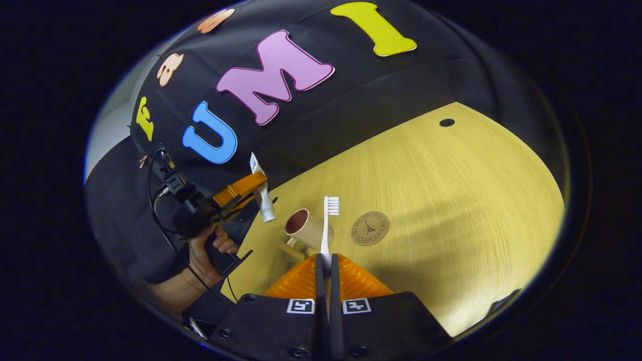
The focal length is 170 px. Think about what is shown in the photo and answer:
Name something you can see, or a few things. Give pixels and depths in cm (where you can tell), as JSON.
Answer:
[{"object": "tube", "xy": [263, 199]}, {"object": "desktop", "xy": [451, 201], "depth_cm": 22.5}, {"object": "white toothbrush", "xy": [325, 239]}, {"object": "beige cup", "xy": [304, 229], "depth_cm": 31.3}, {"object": "round brown coaster", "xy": [369, 228], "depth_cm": 31.9}]

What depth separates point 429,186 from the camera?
28.7 cm

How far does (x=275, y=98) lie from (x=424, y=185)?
0.552 m

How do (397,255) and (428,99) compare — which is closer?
(397,255)

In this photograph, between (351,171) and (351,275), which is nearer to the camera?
(351,275)

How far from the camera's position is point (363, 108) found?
0.511 metres

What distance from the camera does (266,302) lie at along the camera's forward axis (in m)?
0.059

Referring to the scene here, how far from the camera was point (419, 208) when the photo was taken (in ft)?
0.887

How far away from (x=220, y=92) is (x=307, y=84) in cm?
34.3

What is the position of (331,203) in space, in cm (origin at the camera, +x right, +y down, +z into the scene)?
(1.2, 2.9, 17.8)

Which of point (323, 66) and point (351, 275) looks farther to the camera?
point (323, 66)

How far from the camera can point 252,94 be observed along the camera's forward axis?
0.474 metres

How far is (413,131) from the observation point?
0.459 meters

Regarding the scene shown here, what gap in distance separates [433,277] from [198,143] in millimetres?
986

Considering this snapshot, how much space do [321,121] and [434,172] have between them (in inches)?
17.02

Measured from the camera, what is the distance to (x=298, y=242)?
1.476ft

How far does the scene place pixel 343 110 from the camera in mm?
528

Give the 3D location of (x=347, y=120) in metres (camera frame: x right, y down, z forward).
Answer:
(0.097, -0.251, 0.561)
